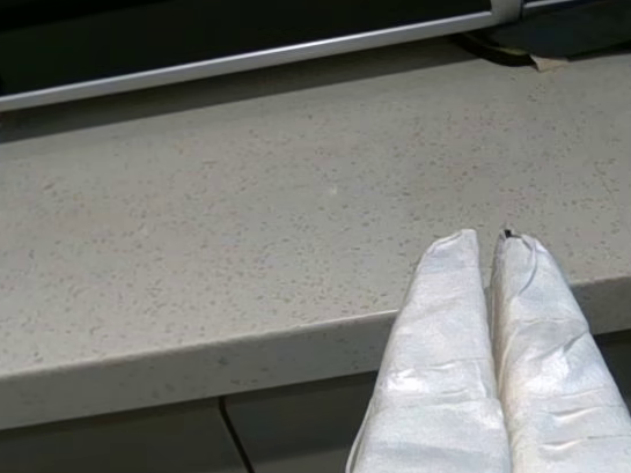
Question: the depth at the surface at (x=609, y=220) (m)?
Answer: roughly 0.370 metres

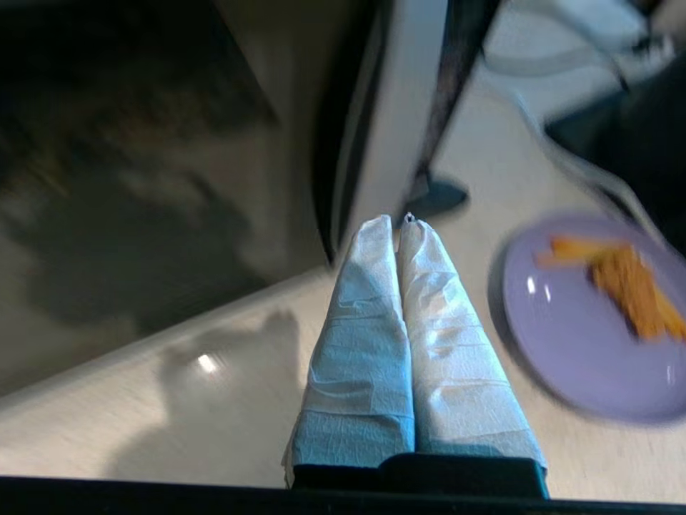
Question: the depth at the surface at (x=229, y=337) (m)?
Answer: roughly 0.380 metres

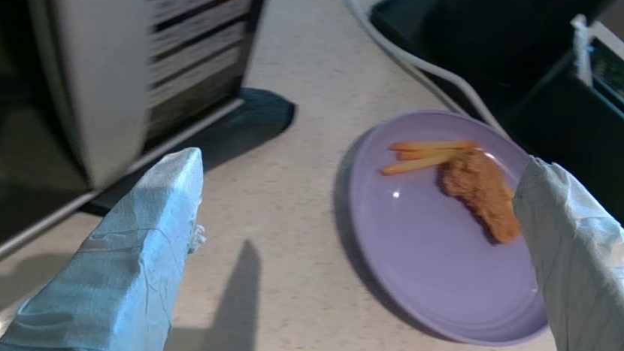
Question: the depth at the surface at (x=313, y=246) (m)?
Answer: roughly 0.351 metres

